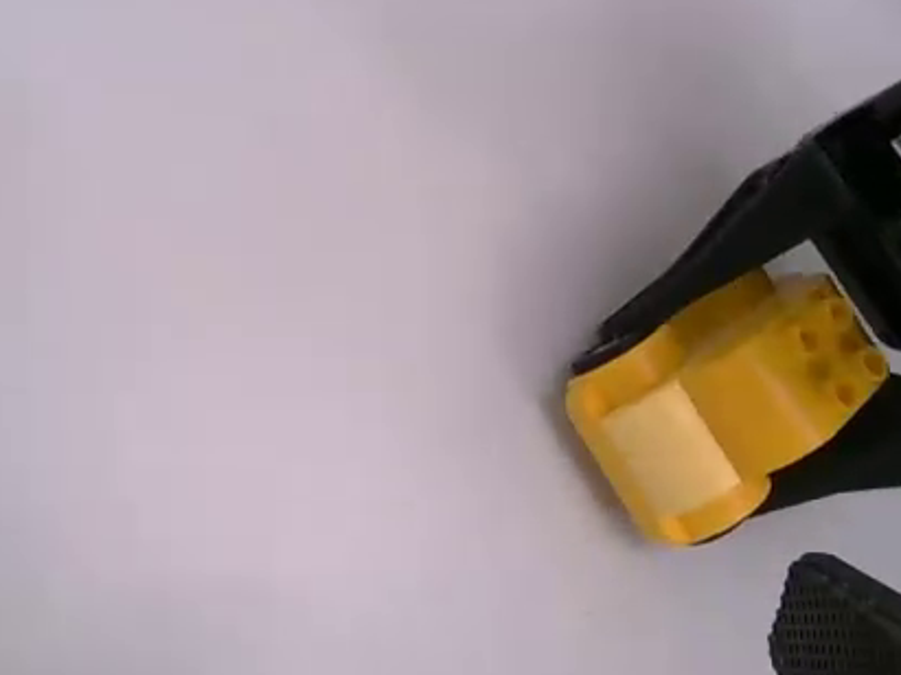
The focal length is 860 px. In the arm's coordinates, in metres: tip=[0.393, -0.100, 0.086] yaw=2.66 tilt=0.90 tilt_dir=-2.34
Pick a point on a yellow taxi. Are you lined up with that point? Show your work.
Yellow taxi: pixel (731, 395)
Spot straight below the gripper: (195, 630)
Offset right in the image ≈ 0.126 m
Offset up in the image ≈ 0.057 m
Image right, in the arm's axes = (cos(yaw), sin(yaw)) = (cos(2.66), sin(2.66)) = (-0.886, 0.463)
Image up, in the arm's axes = (-sin(yaw), cos(yaw)) = (-0.463, -0.886)
Move = offset right × image right + offset up × image up = 0.126 × (-0.886, 0.463) + 0.057 × (-0.463, -0.886) = (-0.138, 0.008) m
Goal = tip + move = (0.393, -0.100) + (-0.138, 0.008) = (0.255, -0.092) m
Distance to move = √((-0.138)² + 0.008²) = 0.138 m
Lined up (within 0.02 m)? 0.138 ≥ 0.02, so no
